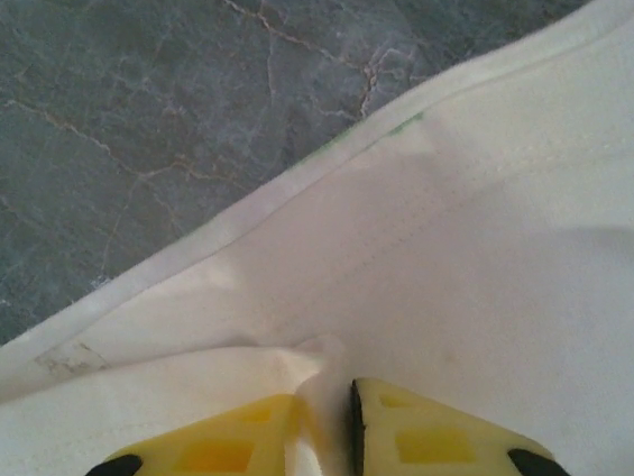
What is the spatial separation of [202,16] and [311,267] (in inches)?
2.31

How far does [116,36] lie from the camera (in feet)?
0.320

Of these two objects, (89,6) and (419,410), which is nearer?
(419,410)

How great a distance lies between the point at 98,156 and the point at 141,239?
0.85 inches

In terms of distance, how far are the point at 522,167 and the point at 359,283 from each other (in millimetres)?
40

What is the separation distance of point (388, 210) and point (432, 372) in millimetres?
36

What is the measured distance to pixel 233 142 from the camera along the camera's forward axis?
0.097m

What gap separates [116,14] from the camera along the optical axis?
97 millimetres

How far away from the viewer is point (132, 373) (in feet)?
0.333

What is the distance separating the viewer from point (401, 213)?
0.092m

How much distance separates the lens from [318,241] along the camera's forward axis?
9.5 centimetres

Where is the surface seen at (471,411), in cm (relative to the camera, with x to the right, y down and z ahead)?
(3.3, 3.7, 9.4)

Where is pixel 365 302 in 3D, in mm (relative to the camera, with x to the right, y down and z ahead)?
(10, 14, 95)

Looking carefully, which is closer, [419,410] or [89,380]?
[419,410]

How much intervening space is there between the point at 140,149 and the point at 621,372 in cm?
11.3

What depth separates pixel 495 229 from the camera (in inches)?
3.51

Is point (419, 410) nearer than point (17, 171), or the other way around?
point (419, 410)

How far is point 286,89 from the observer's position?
93 millimetres

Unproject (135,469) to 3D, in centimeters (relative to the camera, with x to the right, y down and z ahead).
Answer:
(-2.5, 3.2, 6.1)

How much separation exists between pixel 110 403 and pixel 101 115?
67mm

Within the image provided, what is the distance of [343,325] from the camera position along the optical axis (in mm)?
96
